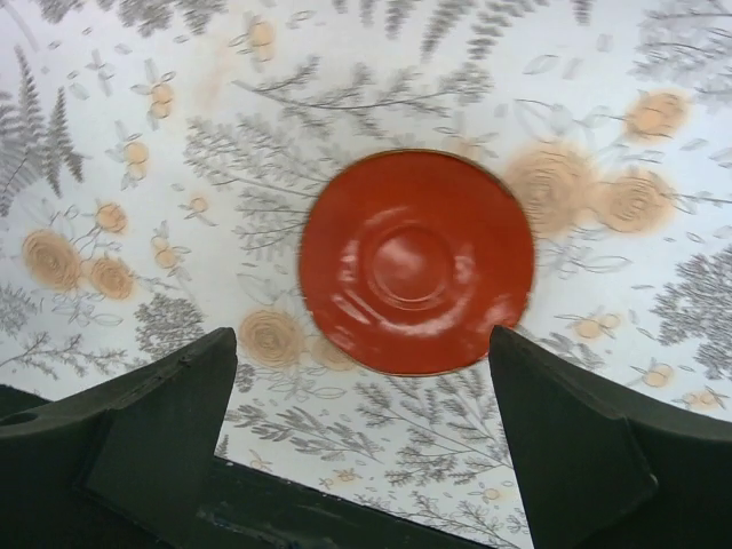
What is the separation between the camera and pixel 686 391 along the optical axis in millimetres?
240

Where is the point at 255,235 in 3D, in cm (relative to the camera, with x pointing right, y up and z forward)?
(-6.1, 2.5, 24.8)

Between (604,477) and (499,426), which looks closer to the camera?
(604,477)

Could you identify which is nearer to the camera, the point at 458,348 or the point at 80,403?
the point at 80,403

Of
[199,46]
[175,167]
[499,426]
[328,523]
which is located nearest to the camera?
[199,46]

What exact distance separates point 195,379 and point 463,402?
18.9 centimetres

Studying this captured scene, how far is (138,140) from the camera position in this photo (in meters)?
0.24

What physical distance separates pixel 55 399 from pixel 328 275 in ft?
0.80

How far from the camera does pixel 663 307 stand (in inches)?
8.88

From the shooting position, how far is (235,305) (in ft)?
0.88

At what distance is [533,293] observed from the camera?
0.768ft

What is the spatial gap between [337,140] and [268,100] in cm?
3.9

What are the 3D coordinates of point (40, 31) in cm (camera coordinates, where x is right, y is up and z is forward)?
(-16.6, 12.6, 22.6)

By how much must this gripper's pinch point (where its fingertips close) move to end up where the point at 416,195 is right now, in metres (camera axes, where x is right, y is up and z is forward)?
(0.025, 0.059, 0.062)

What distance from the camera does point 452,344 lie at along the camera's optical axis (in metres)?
0.23

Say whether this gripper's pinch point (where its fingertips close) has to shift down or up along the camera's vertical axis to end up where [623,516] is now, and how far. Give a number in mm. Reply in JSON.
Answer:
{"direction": "down", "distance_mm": 19}

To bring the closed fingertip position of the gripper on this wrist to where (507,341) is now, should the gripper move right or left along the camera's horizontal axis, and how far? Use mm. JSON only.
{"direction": "right", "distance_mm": 43}

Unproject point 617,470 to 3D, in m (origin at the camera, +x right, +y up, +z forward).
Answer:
(0.041, -0.031, 0.073)

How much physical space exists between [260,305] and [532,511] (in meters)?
0.19

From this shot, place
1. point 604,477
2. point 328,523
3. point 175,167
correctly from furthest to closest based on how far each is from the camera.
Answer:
point 328,523, point 175,167, point 604,477

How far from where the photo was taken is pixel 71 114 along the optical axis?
24.0cm

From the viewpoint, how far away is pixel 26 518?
0.06 metres

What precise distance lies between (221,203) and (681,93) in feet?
0.74

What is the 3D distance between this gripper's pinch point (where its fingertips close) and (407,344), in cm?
9.3

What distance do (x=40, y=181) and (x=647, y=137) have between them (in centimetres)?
32.1

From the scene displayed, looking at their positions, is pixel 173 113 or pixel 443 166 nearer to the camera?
pixel 443 166

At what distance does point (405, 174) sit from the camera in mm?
206
